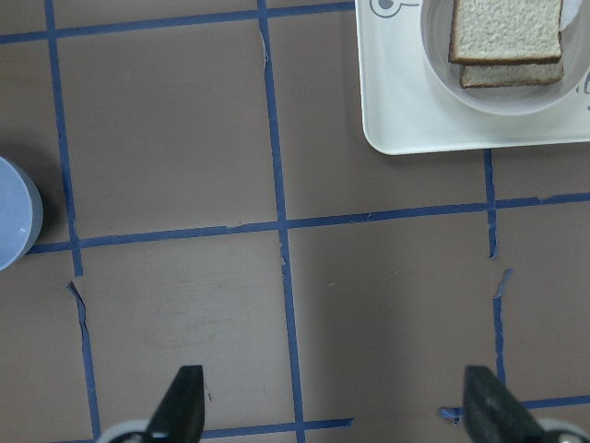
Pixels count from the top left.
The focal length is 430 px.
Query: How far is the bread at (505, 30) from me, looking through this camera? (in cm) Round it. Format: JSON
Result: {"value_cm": 44}
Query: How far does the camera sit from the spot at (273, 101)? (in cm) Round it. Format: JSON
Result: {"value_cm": 48}
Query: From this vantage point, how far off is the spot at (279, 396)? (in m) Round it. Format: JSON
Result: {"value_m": 0.50}
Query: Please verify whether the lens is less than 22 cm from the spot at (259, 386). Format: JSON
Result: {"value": false}
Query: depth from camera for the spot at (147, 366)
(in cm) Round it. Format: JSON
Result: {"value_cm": 50}
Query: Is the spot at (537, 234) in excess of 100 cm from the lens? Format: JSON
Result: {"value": false}
